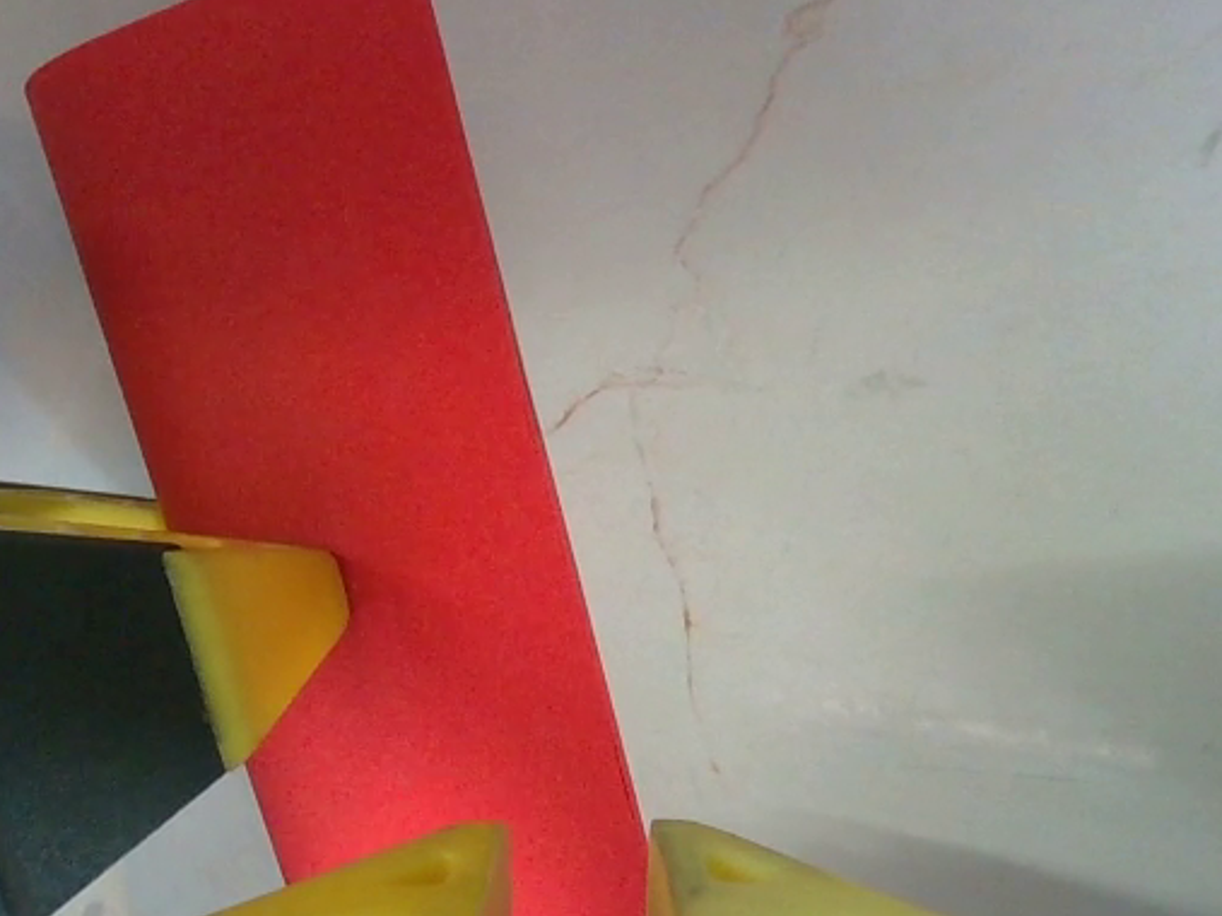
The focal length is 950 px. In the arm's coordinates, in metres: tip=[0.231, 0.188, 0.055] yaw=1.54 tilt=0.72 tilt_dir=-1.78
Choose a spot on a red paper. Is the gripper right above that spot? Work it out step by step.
Red paper: pixel (259, 150)
Spot straight below the gripper: (801, 694)
Error right in the picture ≈ -0.113 m
Error up in the picture ≈ 0.071 m
Picture right, in the arm's axes = (cos(yaw), sin(yaw)) = (cos(1.54), sin(1.54)) = (0.031, 1.000)
Picture up, in the arm's axes = (-sin(yaw), cos(yaw)) = (-1.000, 0.031)
Move = error right × picture right + error up × picture up = -0.113 × (0.031, 1.000) + 0.071 × (-1.000, 0.031) = (-0.075, -0.111) m
Goal = tip + move = (0.231, 0.188) + (-0.075, -0.111) = (0.156, 0.077) m
Distance to move = √((-0.075)² + (-0.111)²) = 0.134 m
Lined up (within 0.02 m)? 0.134 ≥ 0.02, so no
